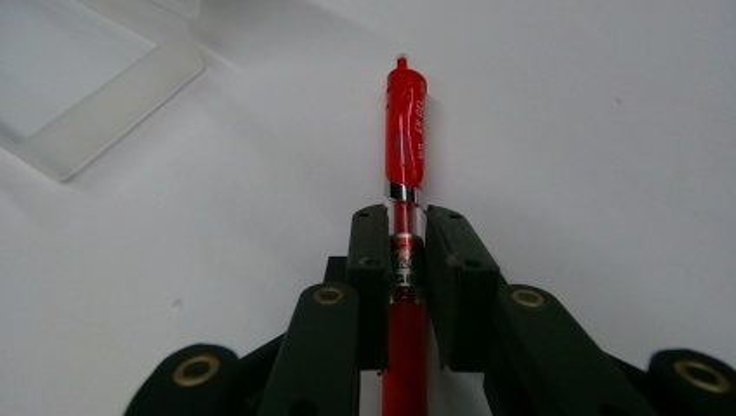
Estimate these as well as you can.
1. I'd like to know which is nearer the camera: the pen at 407,130 or the point at 667,54.
pen at 407,130
2. In this picture, how far from the camera is the point at 264,195? Measure in mm. Just the number.
125
3. Please report the distance between the lens and the point at 658,319. Measure in mm. Just the number.
104
